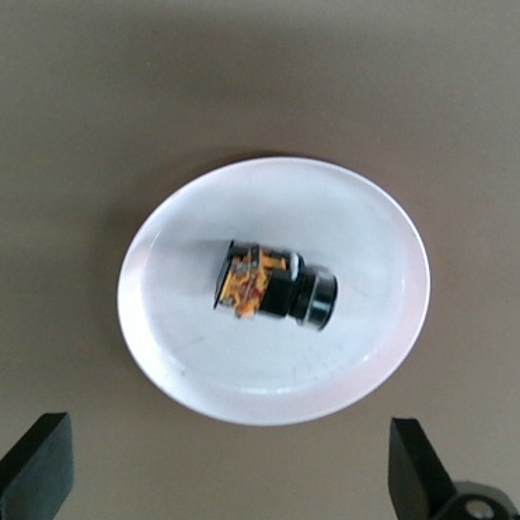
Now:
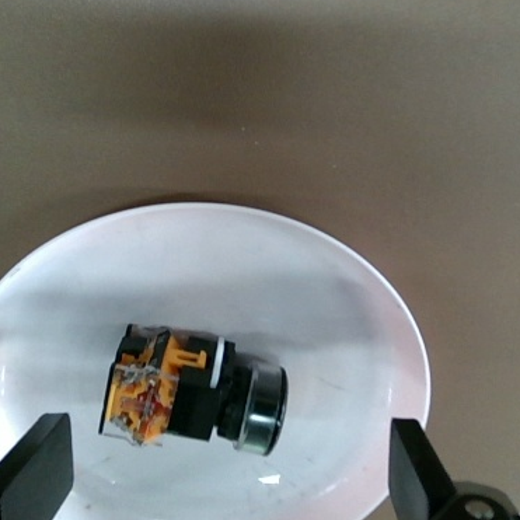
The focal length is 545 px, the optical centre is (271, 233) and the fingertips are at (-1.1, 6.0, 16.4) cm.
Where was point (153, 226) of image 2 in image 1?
[258, 173]
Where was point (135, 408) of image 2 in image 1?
[239, 292]
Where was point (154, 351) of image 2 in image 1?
[252, 256]
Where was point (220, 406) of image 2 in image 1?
[295, 294]
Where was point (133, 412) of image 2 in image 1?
[237, 295]
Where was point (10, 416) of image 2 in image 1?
[144, 301]
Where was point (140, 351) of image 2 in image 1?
[244, 255]
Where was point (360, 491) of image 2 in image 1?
[374, 370]
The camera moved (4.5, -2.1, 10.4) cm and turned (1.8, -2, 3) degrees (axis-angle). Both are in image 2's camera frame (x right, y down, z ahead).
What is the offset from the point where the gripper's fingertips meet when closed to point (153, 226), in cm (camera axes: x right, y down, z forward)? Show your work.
Match in image 1: (258, 173)
Lens distortion: small
Corrected for the turn = (258, 173) rotated by (-1.8, 2, -3) degrees = (274, 191)
Shift in x = 274 − 153 = 121 px
Pixels from centre = 274 − 271 = 3 px
Depth = (focal length × move right − pixels from centre × move ahead) / shift = (545 × 4.5 − 3 × 10.4) / 121 = (2452.5 − 31.2) / 121 = 2421.3 / 121 = 20.0 cm
Right of the camera = (x − centre x) × depth / focal length = (153 − 271) × 20.0 / 545 = -4.3 cm
Down from the camera = (y − centre y) × depth / focal length = (226 − 233) × 20.0 / 545 = -0.3 cm
From the fingertips = (right, down, depth) − fingertips = (-4.3, -0.3, 20.0) − (-1.1, 6.0, 16.4) = (-3.2, -6.3, 3.6) cm
Between the fingers? no
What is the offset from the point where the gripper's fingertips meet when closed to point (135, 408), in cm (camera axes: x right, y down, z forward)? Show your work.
Match in image 1: (239, 292)
Lens distortion: small
Corrected for the turn = (239, 292) rotated by (-1.8, 2, -3) degrees = (262, 310)
Shift in x = 262 − 135 = 127 px
Pixels from centre = 262 − 271 = -9 px
Depth = (focal length × move right − pixels from centre × move ahead) / shift = (545 × 4.5 − (-9) × 10.4) / 127 = (2452.5 − (-93.6)) / 127 = 2546.1 / 127 = 20.0 cm
Right of the camera = (x − centre x) × depth / focal length = (135 − 271) × 20.0 / 545 = -5.0 cm
Down from the camera = (y − centre y) × depth / focal length = (408 − 233) × 20.0 / 545 = 6.4 cm
From the fingertips = (right, down, depth) − fingertips = (-5.0, 6.4, 20.0) − (-1.1, 6.0, 16.4) = (-3.9, 0.4, 3.6) cm
Between the fingers? no
